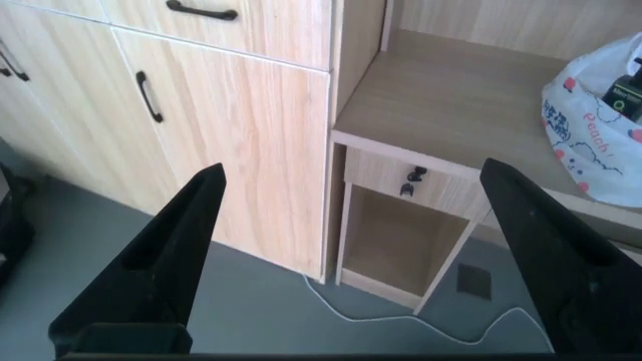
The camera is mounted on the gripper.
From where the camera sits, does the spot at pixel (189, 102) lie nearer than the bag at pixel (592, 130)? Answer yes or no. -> no
